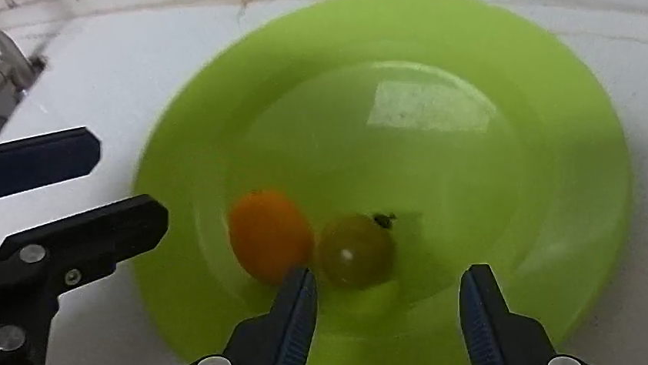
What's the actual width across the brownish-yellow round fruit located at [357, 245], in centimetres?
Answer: 2.8 cm.
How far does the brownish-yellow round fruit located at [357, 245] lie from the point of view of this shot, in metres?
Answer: 0.159 m.
